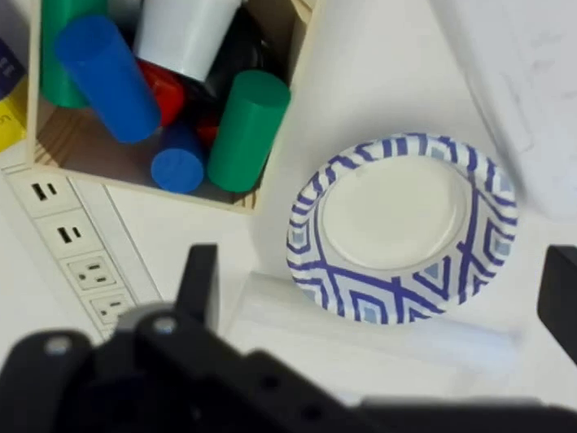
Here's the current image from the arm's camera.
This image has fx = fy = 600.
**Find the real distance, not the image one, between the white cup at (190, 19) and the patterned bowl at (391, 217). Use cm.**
21.3 centimeters

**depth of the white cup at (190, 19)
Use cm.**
26.6 centimeters

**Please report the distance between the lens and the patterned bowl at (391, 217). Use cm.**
42.0 centimeters

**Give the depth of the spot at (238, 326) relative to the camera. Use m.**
0.481 meters

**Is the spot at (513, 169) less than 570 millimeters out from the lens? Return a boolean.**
True

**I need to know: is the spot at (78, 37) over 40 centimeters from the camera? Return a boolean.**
False

